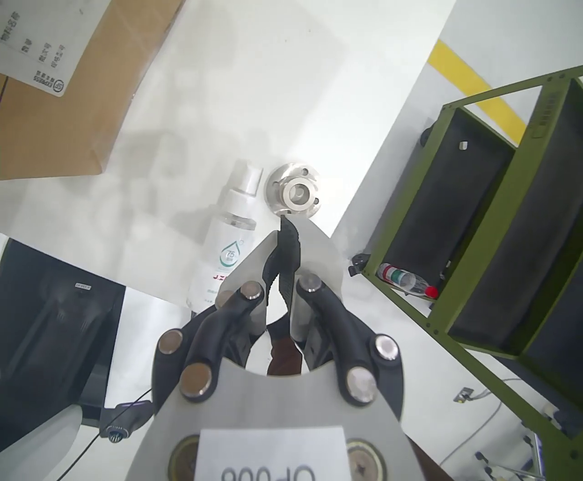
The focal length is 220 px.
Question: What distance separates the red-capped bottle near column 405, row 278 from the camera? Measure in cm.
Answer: 71.7 centimeters

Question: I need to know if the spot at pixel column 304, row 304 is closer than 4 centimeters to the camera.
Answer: no

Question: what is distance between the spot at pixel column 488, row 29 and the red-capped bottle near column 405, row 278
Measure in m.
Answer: 1.065 meters

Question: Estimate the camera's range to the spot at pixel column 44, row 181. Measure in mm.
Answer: 192 millimeters

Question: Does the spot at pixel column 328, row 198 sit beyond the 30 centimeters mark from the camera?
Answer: no

